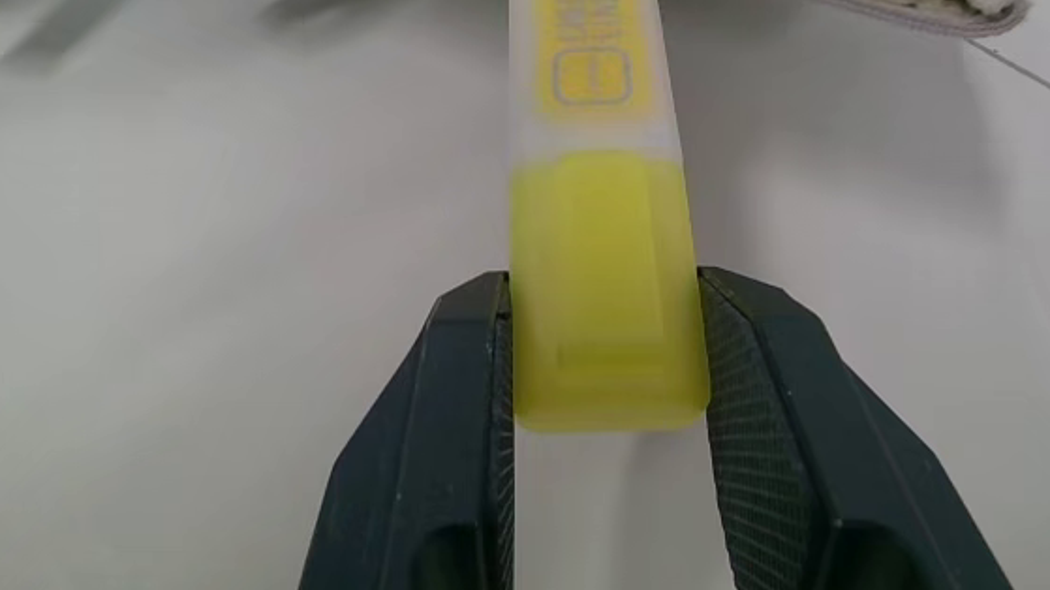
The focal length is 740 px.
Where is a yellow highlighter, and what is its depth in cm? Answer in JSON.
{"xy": [603, 265], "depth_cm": 9.2}
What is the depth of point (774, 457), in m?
0.066
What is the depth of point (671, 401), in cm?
8.6
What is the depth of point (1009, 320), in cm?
17.2
